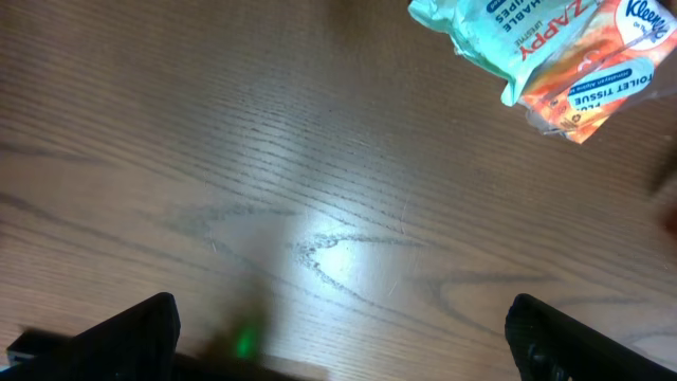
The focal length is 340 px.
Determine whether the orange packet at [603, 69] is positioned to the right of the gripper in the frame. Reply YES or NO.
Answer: YES.
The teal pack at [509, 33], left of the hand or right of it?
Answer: Right.
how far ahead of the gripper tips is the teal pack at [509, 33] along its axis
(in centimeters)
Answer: 11.8 centimeters.
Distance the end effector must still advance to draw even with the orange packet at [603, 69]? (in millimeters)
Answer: 123 millimeters.
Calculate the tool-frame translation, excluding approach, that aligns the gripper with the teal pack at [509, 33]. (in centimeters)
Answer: 8.5 centimeters to the right, then 6.8 centimeters up.
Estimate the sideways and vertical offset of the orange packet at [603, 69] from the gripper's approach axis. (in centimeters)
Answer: 14.1 centimeters to the right, then 5.1 centimeters up.
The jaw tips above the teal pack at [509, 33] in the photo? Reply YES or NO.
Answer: NO.
